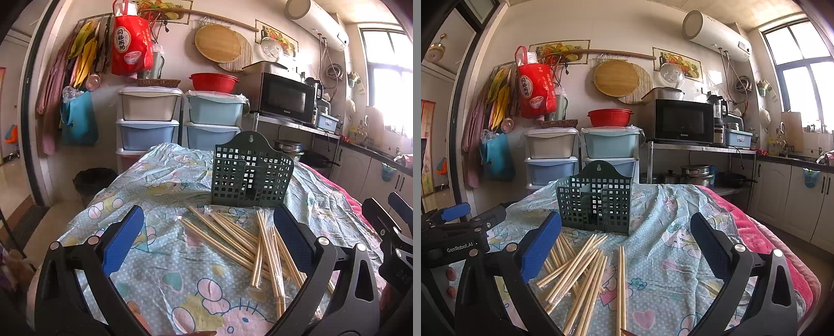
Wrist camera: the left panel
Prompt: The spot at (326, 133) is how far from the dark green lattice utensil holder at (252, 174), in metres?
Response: 1.269 m

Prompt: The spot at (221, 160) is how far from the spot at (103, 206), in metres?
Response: 0.263 m

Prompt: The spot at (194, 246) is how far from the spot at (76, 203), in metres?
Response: 1.355 m

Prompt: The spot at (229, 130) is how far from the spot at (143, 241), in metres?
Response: 0.764 m

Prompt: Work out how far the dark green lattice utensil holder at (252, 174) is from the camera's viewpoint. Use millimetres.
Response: 323 mm

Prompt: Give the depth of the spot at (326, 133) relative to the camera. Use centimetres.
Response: 109.2 cm

